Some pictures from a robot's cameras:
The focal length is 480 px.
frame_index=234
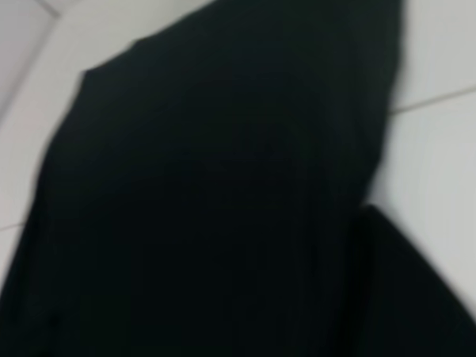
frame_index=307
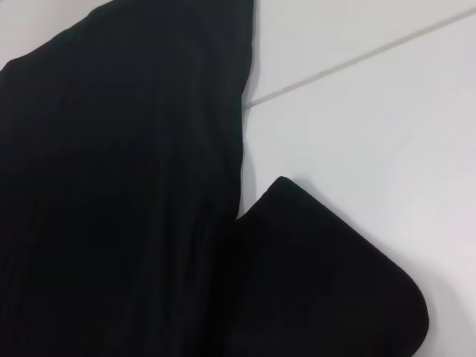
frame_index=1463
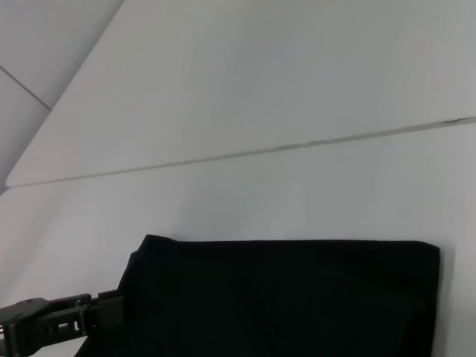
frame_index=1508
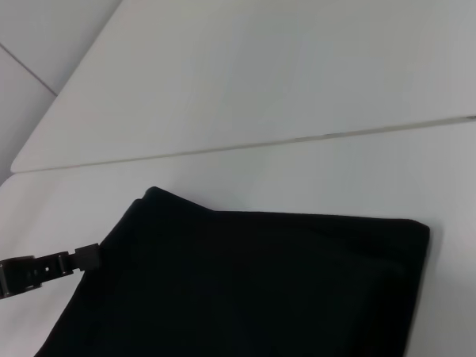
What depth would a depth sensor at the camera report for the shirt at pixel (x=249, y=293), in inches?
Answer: 13.6
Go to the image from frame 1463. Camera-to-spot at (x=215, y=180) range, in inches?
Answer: 18.1
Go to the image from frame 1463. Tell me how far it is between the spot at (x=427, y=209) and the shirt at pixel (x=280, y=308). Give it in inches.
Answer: 4.6
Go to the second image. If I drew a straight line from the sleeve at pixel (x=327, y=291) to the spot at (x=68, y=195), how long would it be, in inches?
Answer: 10.3
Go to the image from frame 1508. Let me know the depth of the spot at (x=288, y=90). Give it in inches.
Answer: 18.7
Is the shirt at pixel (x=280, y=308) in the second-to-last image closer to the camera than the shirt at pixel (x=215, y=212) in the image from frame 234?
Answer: Yes.
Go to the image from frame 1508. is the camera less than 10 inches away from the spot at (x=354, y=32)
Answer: No.
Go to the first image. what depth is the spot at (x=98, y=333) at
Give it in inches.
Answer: 15.7
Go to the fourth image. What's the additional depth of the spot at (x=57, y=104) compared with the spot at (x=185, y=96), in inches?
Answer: 9.4
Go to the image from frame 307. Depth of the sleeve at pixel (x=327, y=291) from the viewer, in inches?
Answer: 9.8
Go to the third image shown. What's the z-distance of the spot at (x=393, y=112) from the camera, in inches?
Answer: 15.0
